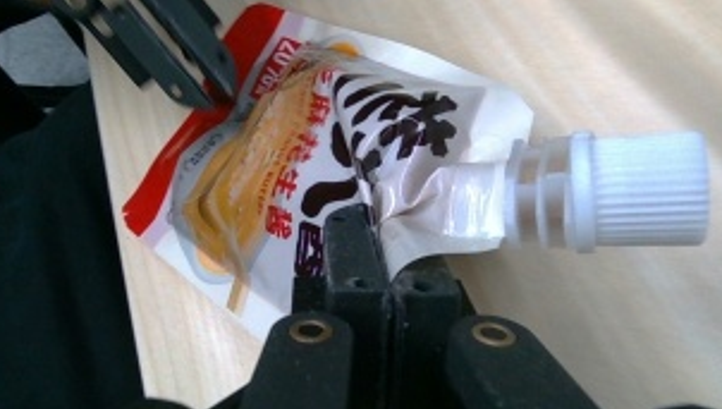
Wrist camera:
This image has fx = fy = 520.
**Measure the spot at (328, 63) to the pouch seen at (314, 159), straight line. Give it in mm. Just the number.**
39

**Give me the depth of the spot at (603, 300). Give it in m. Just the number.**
0.126

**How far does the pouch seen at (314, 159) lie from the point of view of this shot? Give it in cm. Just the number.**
12.0

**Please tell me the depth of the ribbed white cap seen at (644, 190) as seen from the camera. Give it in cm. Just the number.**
8.0

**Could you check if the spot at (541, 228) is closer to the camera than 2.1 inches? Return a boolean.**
false

